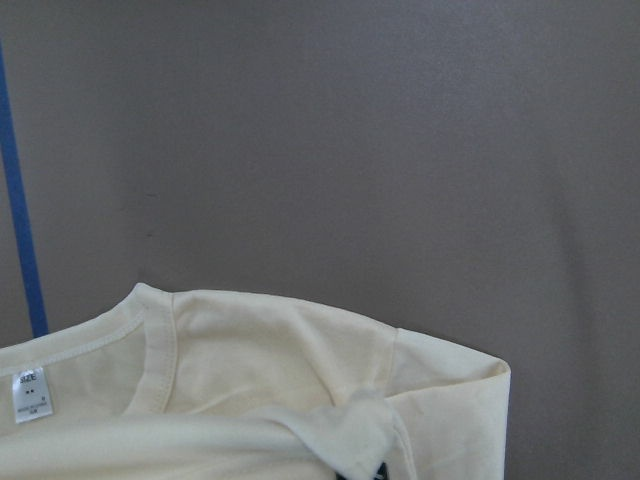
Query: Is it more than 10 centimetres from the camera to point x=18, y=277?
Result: Yes.
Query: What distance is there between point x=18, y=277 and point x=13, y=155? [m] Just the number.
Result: 0.070
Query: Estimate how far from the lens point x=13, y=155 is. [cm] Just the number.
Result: 26.3
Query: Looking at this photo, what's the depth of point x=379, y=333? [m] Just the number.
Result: 0.225
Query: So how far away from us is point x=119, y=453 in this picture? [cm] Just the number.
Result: 21.3
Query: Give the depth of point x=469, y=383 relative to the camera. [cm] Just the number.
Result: 21.5
